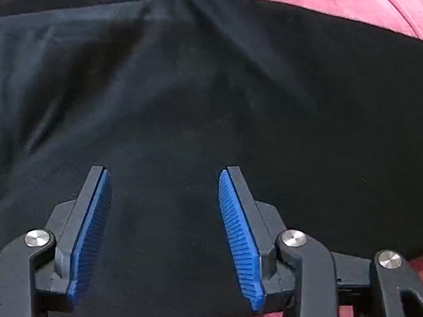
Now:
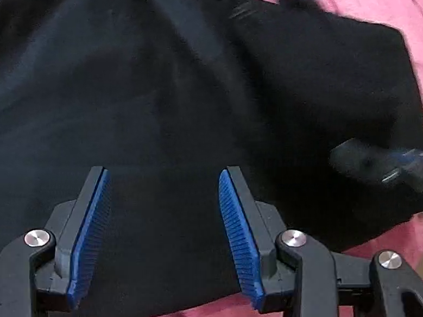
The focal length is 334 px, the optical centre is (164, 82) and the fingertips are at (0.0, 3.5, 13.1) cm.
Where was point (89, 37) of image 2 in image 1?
[165, 72]
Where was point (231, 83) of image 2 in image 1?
[303, 97]
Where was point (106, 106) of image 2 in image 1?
[186, 132]
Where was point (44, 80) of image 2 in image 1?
[128, 113]
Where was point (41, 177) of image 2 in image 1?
[128, 199]
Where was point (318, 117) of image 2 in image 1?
[386, 122]
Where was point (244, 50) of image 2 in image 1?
[311, 65]
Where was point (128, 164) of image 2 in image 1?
[209, 181]
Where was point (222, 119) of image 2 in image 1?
[297, 133]
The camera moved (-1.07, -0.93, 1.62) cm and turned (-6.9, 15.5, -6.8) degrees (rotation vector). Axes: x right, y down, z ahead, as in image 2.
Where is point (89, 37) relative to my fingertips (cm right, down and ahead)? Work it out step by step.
Match in image 1: (165, 72)
Lens distortion: too large to triangulate
Estimated depth ≈ 19.4 cm
Right of the camera = (x - centre x) * depth / focal length = (89 - 164) * 19.4 / 334 = -4.4 cm
Down from the camera = (y - centre y) * depth / focal length = (37 - 82) * 19.4 / 334 = -2.6 cm
Offset = (right, down, depth) - fingertips = (-4.4, -2.6, 19.4) - (0.0, 3.5, 13.1) = (-4.4, -6.1, 6.3) cm
Between the fingers? no
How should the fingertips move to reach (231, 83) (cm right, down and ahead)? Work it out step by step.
Match in image 1: (303, 97)
Lens distortion: too large to triangulate
Estimated depth ≈ 22.0 cm
Right of the camera = (x - centre x) * depth / focal length = (231 - 164) * 22.0 / 334 = 4.4 cm
Down from the camera = (y - centre y) * depth / focal length = (83 - 82) * 22.0 / 334 = 0.1 cm
Offset = (right, down, depth) - fingertips = (4.4, 0.1, 22.0) - (0.0, 3.5, 13.1) = (4.4, -3.4, 8.9) cm
Between the fingers? no
